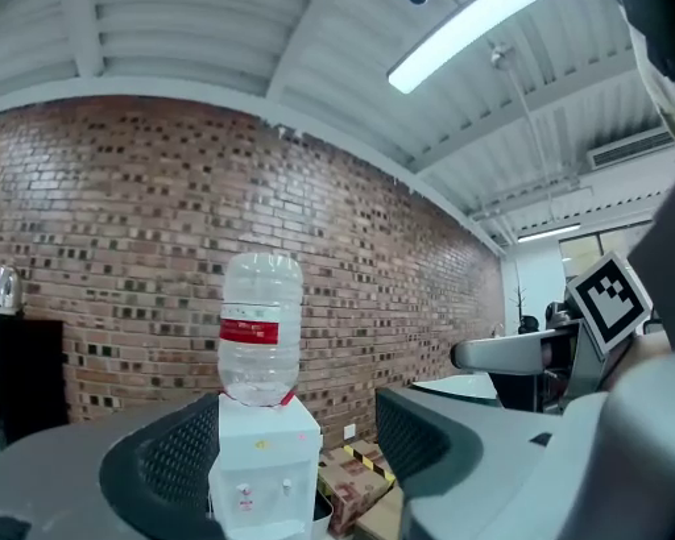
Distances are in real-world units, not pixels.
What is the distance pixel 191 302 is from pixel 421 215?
213.0 cm

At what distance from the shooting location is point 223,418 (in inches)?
14.64

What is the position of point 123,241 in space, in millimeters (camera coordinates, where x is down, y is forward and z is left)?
(-164, 588, 944)

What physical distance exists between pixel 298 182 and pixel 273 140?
1.156ft

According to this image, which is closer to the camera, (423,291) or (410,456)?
(410,456)

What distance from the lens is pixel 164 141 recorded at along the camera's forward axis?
0.757 meters

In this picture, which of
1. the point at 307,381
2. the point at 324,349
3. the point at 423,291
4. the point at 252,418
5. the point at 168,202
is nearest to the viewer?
the point at 252,418

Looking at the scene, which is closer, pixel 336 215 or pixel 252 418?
pixel 252 418

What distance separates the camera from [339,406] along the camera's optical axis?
1.074 m

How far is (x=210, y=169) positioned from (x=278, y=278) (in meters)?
0.870

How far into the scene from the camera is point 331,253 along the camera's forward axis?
1.253 m

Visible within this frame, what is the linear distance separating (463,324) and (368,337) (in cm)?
167.7

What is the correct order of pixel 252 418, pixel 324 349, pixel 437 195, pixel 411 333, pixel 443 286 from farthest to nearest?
pixel 437 195 > pixel 443 286 > pixel 411 333 > pixel 324 349 > pixel 252 418

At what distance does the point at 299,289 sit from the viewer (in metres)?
0.586

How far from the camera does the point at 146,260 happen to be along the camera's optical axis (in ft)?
2.119

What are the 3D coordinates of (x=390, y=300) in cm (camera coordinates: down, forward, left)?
(22.9, 150.2, -40.8)

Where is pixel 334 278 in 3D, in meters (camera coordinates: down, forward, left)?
(0.052, 1.228, 0.019)

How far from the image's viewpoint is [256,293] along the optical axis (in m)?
0.476

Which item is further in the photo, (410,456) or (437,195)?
(437,195)

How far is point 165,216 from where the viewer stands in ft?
2.379

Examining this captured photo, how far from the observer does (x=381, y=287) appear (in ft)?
4.801

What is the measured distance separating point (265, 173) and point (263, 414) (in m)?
1.205

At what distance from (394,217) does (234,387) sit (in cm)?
170.7
